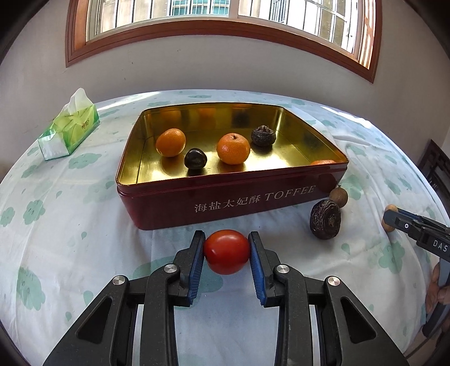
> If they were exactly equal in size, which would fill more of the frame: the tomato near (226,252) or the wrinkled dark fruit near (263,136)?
The tomato.
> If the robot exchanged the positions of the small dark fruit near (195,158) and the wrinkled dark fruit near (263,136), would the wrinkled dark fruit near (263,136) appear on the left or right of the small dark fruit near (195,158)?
Left.
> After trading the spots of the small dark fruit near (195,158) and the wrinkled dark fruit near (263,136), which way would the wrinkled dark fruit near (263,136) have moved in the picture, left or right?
Left.
